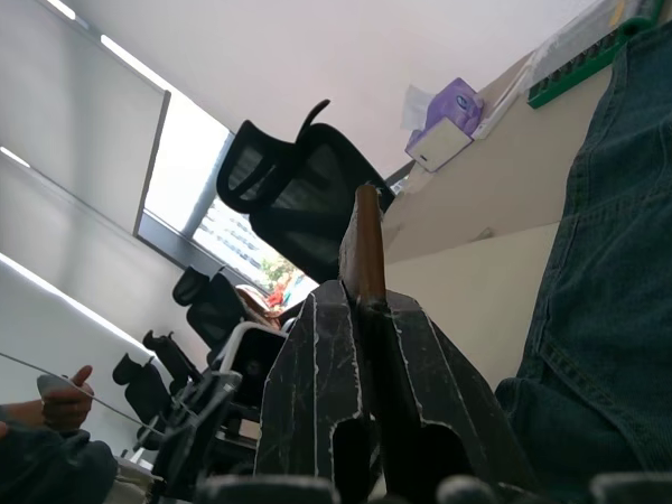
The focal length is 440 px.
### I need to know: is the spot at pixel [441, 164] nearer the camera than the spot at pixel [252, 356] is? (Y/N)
N

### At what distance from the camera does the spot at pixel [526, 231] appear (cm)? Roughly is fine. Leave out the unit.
39

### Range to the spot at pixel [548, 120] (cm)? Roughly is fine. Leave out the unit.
49

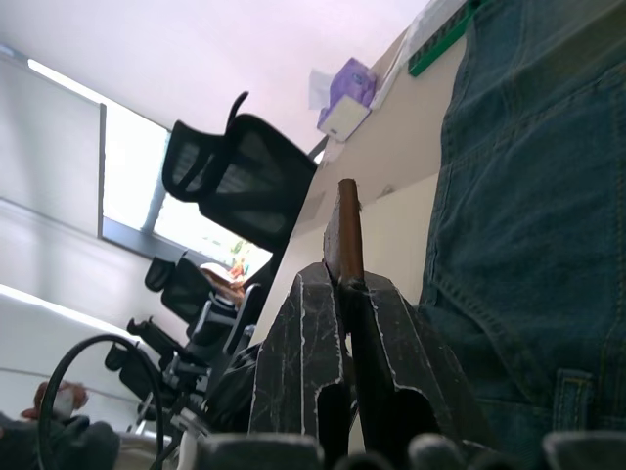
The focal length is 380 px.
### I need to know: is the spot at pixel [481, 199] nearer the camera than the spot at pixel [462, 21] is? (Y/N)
Y

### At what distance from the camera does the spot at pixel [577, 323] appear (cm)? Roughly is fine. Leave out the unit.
18

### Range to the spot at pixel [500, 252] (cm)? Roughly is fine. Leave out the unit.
25

